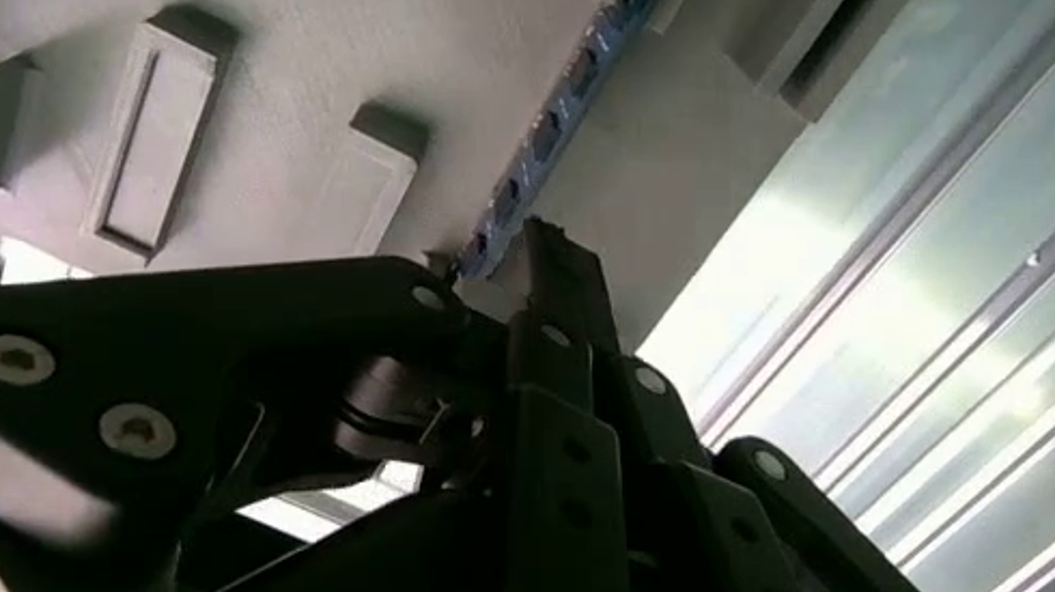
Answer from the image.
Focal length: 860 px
- The grey holder block at (179,52): how long?
(A) 128 millimetres
(B) 58 millimetres
(C) 27 millimetres
- B
